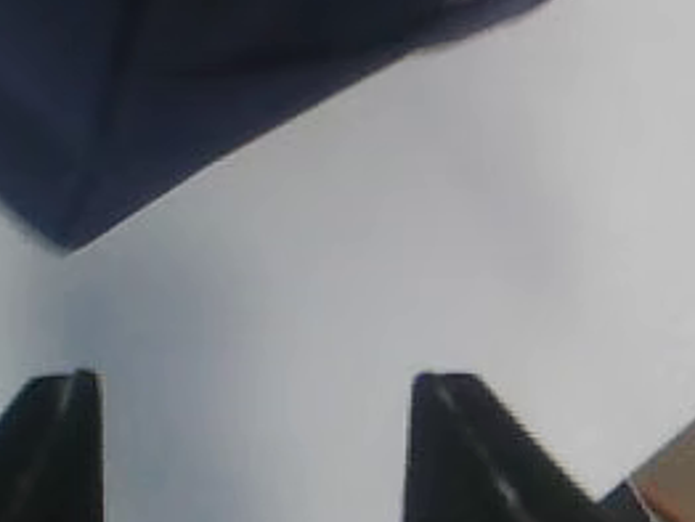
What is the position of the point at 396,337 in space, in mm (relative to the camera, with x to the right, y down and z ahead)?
(12, 19, 325)

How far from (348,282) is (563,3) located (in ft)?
0.312

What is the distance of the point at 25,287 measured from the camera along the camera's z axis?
0.293 m

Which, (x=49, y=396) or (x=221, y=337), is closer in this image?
(x=49, y=396)

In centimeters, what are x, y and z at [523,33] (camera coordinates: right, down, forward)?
(4.6, -5.9, 34.0)

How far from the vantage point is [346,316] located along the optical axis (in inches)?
12.63

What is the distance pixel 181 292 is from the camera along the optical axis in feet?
1.004

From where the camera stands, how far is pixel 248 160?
31.2 cm

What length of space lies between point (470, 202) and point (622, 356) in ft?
0.186

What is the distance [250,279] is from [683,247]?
11.9cm

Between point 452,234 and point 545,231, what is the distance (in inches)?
1.02

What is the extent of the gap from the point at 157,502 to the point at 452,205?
0.102 meters

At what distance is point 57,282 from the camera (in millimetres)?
296

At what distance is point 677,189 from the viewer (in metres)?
0.355

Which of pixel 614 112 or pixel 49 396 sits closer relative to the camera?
pixel 49 396

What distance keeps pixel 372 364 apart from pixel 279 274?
1.26 inches

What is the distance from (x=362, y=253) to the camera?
32.3cm

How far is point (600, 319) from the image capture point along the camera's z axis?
1.136ft

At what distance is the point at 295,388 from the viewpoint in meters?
0.316

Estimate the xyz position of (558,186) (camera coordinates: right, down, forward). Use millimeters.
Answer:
(54, -19, 343)
